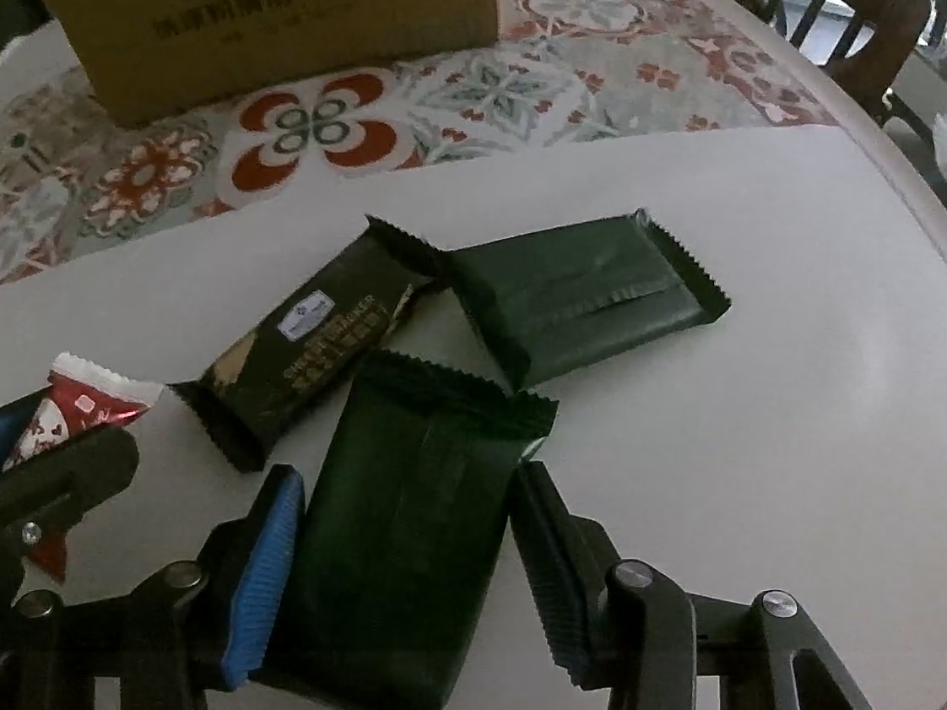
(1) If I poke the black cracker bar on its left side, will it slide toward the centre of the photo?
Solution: yes
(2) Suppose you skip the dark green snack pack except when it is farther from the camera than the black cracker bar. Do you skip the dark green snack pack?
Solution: yes
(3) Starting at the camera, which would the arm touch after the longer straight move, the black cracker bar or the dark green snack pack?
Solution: the black cracker bar
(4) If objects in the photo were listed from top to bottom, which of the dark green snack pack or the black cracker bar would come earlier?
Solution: the black cracker bar
